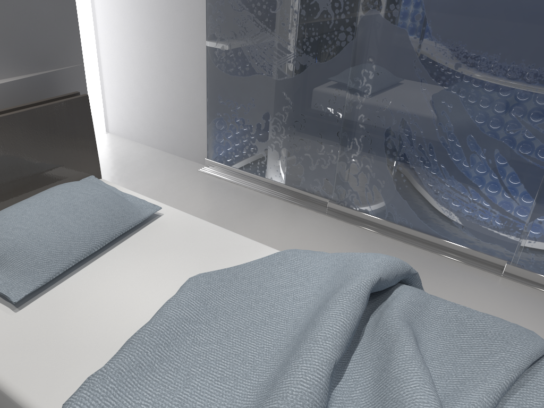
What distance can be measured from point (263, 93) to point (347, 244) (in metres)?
1.09

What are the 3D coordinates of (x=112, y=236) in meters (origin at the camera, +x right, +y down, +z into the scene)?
(-0.61, 0.12, 1.80)

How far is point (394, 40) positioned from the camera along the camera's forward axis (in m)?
2.40

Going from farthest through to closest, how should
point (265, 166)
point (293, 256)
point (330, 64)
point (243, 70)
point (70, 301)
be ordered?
point (265, 166) → point (243, 70) → point (330, 64) → point (293, 256) → point (70, 301)

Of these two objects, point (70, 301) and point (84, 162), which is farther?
point (84, 162)

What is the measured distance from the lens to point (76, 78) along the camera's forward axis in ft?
7.67

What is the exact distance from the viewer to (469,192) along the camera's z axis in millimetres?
2492

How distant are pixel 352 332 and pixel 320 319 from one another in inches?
3.7

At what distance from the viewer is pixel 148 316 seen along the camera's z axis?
1.50 metres

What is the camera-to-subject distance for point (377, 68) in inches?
98.5

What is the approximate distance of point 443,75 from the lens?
2337 millimetres

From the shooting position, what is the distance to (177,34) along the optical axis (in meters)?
3.19

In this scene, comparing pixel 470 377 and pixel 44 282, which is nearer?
pixel 470 377

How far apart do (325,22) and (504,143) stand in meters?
1.13

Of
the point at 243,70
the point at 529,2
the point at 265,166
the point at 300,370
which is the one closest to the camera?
the point at 300,370

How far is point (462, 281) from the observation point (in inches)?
96.9

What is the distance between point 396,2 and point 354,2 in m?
0.23

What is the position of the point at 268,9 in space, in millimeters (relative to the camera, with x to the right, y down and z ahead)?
(-20, -1130, 2735)

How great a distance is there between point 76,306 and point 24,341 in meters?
0.18

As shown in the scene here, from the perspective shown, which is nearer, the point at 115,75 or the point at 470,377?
the point at 470,377

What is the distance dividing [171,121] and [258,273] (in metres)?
2.17

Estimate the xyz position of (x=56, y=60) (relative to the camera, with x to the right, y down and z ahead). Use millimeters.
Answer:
(-1018, -679, 2227)

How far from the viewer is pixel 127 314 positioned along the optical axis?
1.50 metres
